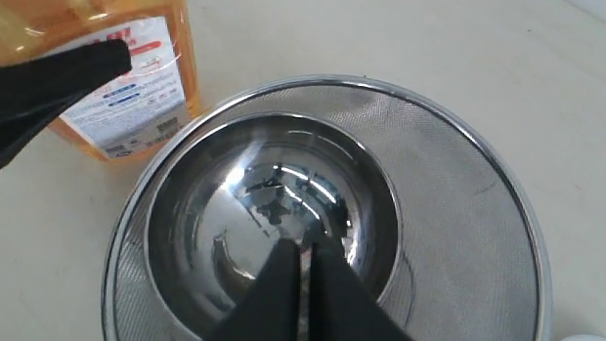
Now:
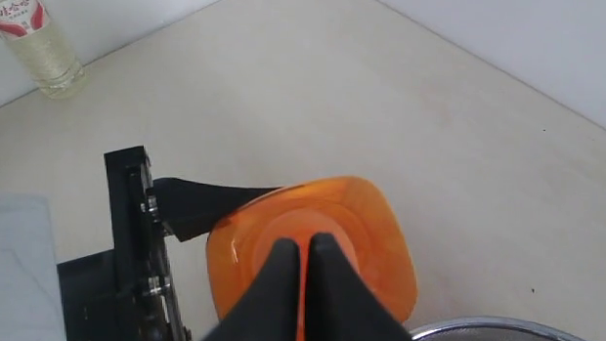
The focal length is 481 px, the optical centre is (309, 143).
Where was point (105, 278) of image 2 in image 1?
out of view
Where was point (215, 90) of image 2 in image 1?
out of view
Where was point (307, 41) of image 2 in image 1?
out of view
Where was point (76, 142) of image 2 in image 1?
out of view
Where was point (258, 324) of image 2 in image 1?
on the gripper
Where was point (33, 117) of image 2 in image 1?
out of view
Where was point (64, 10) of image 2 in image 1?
out of view
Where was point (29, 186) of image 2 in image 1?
out of view
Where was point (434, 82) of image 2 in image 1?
out of view
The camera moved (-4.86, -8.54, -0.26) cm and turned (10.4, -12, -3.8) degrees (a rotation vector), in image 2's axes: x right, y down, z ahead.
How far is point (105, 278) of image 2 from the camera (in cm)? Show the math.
In image 1: out of view, so can't triangulate
Depth by eye ≈ 20.2 cm
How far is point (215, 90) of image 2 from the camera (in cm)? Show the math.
In image 1: out of view, so can't triangulate
Depth by eye ≈ 61.3 cm
